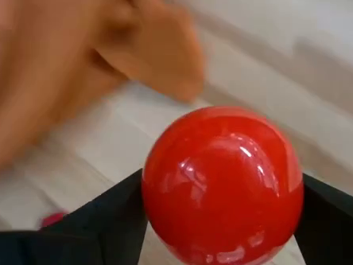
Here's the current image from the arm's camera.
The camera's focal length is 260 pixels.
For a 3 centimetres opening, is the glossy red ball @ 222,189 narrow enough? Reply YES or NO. NO
